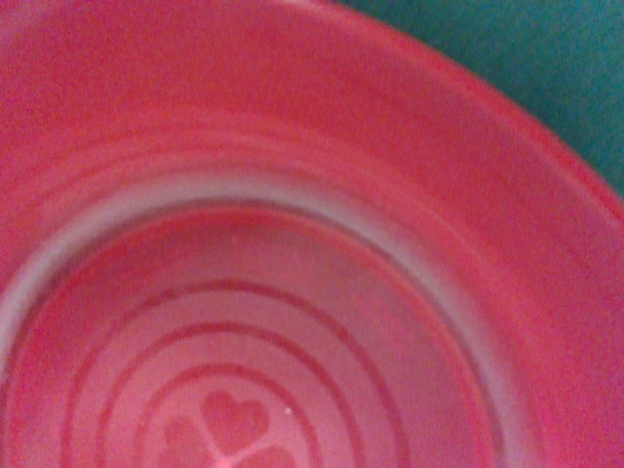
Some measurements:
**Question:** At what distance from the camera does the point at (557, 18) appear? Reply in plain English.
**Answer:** The distance between the camera and the point at (557, 18) comes out to 133 mm.

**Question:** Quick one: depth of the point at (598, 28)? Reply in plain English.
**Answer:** Relative to the camera, the point at (598, 28) sits at a depth of 133 mm.

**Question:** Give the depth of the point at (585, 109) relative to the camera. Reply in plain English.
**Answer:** The estimated depth of the point at (585, 109) from the camera is 133 mm.

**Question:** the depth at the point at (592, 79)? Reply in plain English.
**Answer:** The scene depth at the point at (592, 79) is 133 mm.

